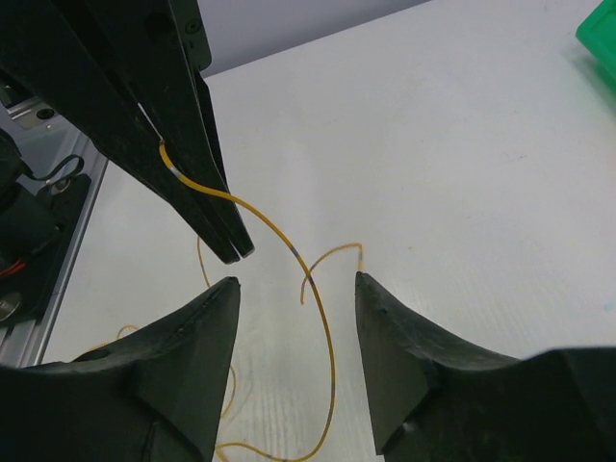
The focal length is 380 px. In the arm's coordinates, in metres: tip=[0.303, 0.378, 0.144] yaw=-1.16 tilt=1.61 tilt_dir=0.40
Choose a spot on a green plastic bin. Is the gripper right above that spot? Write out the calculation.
Green plastic bin: at (598, 31)
Where the gripper would land: (345, 393)
Offset right in the picture ≈ 0.256 m
Offset up in the picture ≈ 0.276 m
Picture right, in the arm's axes = (cos(yaw), sin(yaw)) = (cos(-1.16), sin(-1.16)) = (0.399, -0.917)
Picture up, in the arm's axes = (-sin(yaw), cos(yaw)) = (0.917, 0.399)
Move = offset right * picture right + offset up * picture up = 0.256 * (0.399, -0.917) + 0.276 * (0.917, 0.399) = (0.355, -0.125) m
New position = tip + move = (0.303, 0.378) + (0.355, -0.125) = (0.658, 0.253) m
Length of the move = sqrt(0.355^2 + (-0.125)^2) = 0.376 m
Lined up (within 0.02 m)? 0.376 >= 0.02, so no
